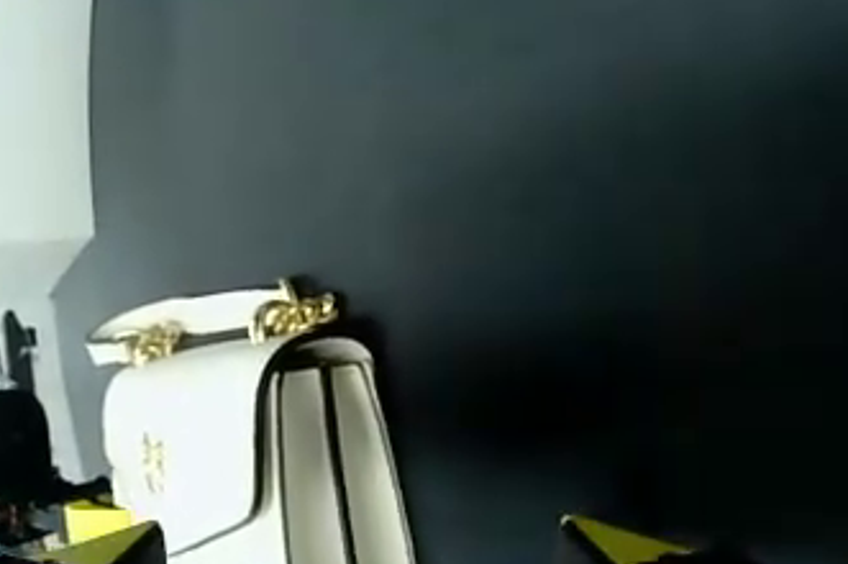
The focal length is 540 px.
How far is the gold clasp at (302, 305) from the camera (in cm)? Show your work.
True size ~ 3.1 cm
Edge pixels: (253, 314), (337, 300)
Size in the image = sqrt((337 - 253)**2 + (314 - 300)**2) = 85 px
Depth = focal length * true size / size in the image = 540 * 3.1 / 85 = 19.7 cm
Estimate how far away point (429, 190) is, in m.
0.17
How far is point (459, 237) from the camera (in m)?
0.16
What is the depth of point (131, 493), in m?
0.27
